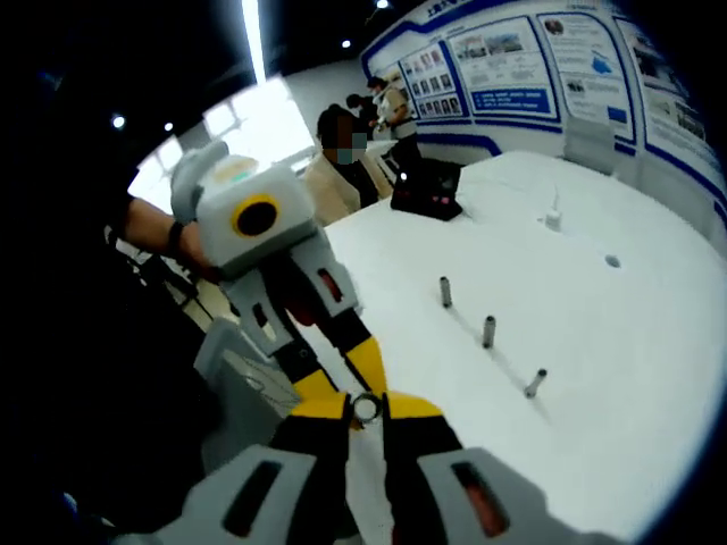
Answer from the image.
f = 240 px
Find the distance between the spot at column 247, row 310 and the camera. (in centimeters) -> 13.6
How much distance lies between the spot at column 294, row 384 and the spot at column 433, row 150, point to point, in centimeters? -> 386.6
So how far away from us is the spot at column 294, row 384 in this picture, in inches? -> 4.9
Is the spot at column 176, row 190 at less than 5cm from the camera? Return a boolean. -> False
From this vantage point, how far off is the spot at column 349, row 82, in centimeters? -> 326.7
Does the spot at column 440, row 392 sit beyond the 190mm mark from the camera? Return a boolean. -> True
